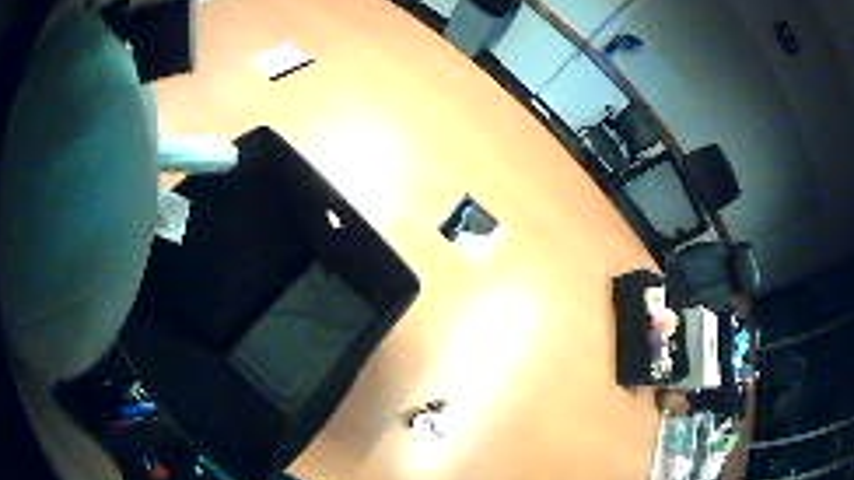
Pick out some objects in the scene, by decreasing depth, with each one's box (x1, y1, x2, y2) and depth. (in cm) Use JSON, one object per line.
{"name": "black office chair", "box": [606, 105, 662, 161], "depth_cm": 207.5}
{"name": "black office chair", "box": [578, 109, 630, 186], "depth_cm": 206.6}

